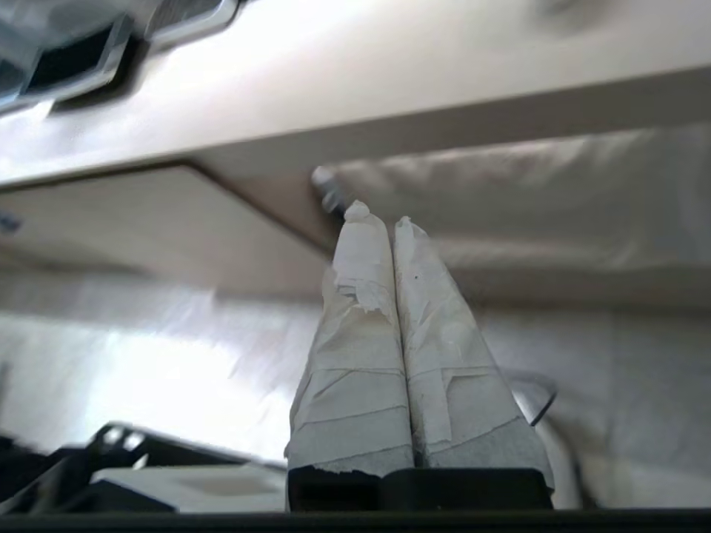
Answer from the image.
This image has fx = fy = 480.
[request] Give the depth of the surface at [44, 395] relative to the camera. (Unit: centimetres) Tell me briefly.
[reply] 225.6 cm, roughly.
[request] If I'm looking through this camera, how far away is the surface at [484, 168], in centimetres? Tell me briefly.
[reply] Its depth is about 85.3 cm.
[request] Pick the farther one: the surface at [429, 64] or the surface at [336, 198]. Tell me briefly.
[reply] The more distant is the surface at [336, 198].
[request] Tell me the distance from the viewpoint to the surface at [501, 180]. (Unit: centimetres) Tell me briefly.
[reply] It's 85.5 cm away.
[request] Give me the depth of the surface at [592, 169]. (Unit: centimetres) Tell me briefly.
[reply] Roughly 76.6 cm.
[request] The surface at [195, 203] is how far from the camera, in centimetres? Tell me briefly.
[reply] Estimated at 90.3 cm.
